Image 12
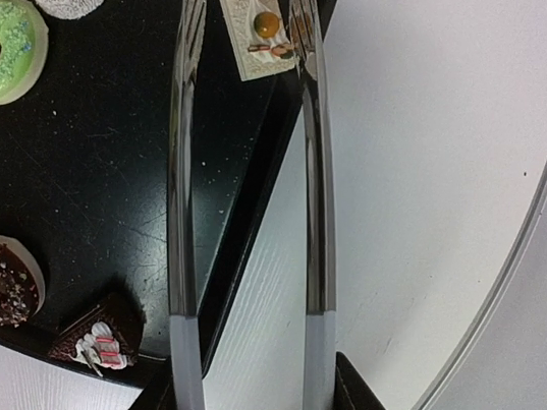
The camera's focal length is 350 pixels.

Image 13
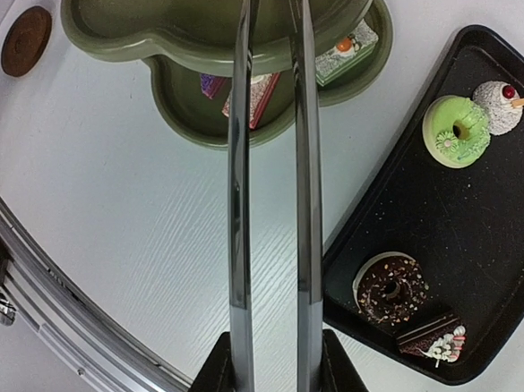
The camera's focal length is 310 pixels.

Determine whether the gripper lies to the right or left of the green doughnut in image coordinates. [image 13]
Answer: left
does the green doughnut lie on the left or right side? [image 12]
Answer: left
